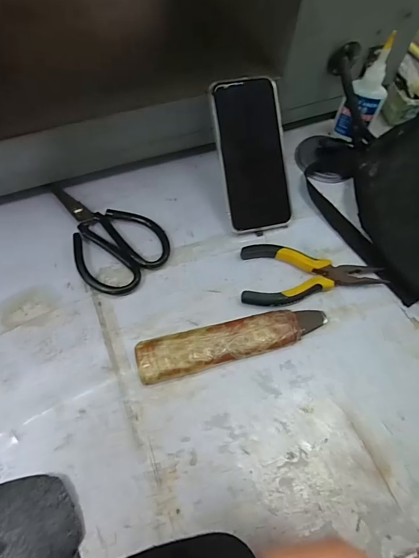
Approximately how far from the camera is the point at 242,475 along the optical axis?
12.16 inches

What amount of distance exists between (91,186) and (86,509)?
338 millimetres

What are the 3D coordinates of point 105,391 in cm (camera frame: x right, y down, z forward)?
(-9.6, 10.4, 33.5)

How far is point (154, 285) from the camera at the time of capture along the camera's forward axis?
38.7 centimetres

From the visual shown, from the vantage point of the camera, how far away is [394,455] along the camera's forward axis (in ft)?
1.05

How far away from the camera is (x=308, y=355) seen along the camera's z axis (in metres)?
0.36

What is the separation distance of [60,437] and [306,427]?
0.22 meters

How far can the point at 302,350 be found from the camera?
0.36m

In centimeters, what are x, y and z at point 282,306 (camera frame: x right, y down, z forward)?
(7.5, 2.8, 37.4)

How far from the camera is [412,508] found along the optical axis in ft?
0.99

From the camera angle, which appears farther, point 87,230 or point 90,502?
point 87,230

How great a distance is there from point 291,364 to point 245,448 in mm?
89

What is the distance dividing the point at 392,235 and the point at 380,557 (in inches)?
11.78

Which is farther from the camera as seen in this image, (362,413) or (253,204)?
(253,204)

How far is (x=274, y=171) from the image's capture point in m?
0.41

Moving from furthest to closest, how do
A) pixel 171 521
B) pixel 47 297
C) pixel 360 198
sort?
1. pixel 360 198
2. pixel 47 297
3. pixel 171 521

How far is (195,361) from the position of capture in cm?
33.5

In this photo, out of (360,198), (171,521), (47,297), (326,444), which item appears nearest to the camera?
(171,521)

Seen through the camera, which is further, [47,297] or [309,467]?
[47,297]

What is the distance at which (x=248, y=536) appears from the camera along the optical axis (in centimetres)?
28.8

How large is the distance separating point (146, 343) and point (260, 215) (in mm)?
197

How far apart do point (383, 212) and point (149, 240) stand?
264 millimetres

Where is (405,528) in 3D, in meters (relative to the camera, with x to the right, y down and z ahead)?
(0.160, 0.204, 0.295)
